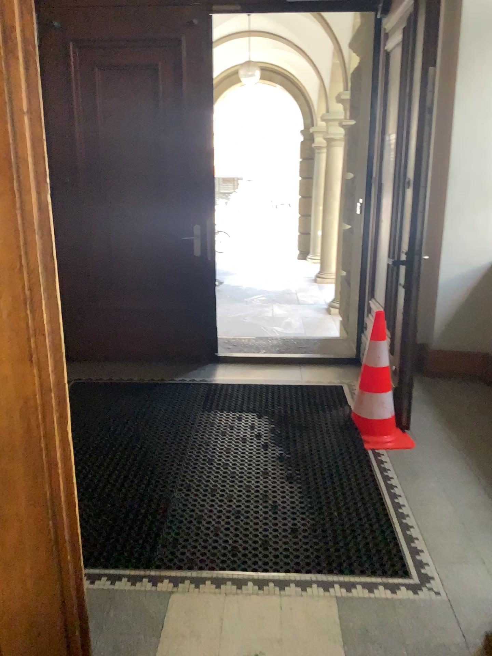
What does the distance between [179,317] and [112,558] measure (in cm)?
245

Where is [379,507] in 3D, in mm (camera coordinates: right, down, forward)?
(612, 850, 2490)

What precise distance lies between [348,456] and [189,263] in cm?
206

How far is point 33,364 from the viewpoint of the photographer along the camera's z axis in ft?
3.67

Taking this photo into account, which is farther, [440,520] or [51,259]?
[440,520]

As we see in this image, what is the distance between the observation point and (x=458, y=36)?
11.9 ft

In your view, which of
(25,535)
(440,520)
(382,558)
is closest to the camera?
(25,535)

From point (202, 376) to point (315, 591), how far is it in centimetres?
231

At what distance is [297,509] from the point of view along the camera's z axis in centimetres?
248

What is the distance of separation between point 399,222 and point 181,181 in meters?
1.83

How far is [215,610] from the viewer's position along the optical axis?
6.25 ft

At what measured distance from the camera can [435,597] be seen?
1951 millimetres

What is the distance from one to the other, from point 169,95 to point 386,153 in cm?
164

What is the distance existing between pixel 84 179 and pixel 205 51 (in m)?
1.31

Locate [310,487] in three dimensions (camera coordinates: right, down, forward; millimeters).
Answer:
(317, 810, 2664)

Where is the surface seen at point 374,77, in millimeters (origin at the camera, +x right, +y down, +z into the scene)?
(858, -1620, 3629)

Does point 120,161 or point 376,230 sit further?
point 120,161

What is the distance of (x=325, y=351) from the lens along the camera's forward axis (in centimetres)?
456

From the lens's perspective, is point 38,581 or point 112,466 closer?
point 38,581

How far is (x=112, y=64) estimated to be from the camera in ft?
13.0

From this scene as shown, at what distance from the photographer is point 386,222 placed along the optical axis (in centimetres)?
367

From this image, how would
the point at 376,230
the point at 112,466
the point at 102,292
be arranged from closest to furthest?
the point at 112,466, the point at 376,230, the point at 102,292

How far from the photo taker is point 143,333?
4.46 meters
